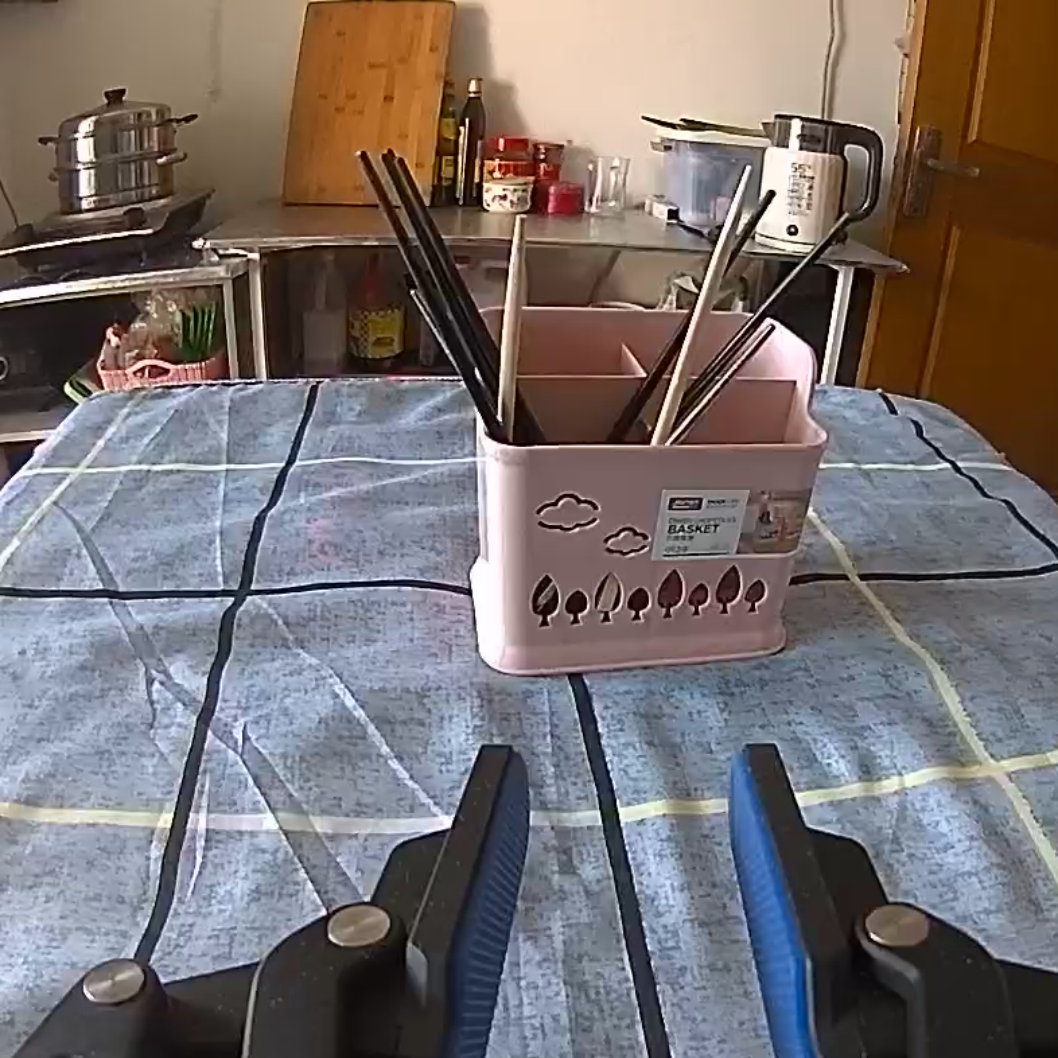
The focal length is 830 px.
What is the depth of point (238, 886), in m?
0.25
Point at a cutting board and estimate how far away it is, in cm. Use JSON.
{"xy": [372, 65], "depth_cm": 137.1}
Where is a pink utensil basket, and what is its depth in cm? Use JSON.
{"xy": [618, 556], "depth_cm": 35.4}
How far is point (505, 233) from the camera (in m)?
1.29
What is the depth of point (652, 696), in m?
0.36
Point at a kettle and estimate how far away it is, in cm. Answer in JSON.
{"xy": [805, 162], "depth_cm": 125.8}
